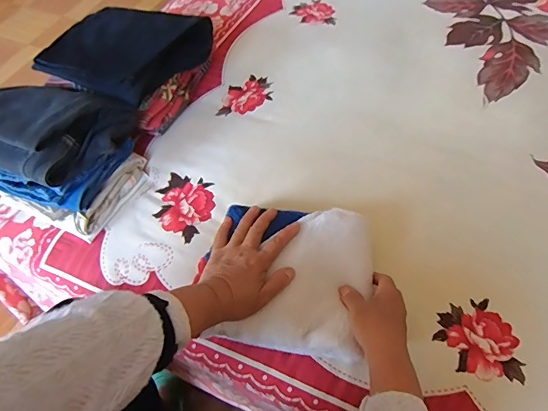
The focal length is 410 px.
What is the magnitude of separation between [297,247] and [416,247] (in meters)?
0.169

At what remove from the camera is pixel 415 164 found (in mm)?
653

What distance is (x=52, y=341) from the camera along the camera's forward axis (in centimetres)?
32.9

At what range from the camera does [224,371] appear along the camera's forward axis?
0.543 m

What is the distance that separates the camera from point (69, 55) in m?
0.688

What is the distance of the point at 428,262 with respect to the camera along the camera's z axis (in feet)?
1.851

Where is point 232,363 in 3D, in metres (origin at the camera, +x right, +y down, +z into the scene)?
(-0.054, 0.209, 0.540)

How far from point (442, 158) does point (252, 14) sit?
1.761 feet

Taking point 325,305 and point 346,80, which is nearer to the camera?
point 325,305

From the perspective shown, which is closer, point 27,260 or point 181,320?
point 181,320

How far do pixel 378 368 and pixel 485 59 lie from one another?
640mm

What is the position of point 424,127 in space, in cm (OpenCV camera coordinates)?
(25.6, -13.3, 69.4)

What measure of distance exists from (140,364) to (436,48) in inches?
29.94

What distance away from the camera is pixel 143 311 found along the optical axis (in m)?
0.394

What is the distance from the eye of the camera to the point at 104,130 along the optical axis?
61.7 cm

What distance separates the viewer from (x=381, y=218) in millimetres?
598

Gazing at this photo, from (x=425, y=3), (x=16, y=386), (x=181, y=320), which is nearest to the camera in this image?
(x=16, y=386)

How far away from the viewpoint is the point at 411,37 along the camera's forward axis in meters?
0.821

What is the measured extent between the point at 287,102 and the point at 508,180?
15.33 inches

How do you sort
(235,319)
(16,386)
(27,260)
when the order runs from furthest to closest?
(27,260)
(235,319)
(16,386)

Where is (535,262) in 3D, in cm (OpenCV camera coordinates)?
(36.0, 7.8, 56.3)

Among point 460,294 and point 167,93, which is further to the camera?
point 167,93

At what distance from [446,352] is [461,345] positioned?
0.074ft
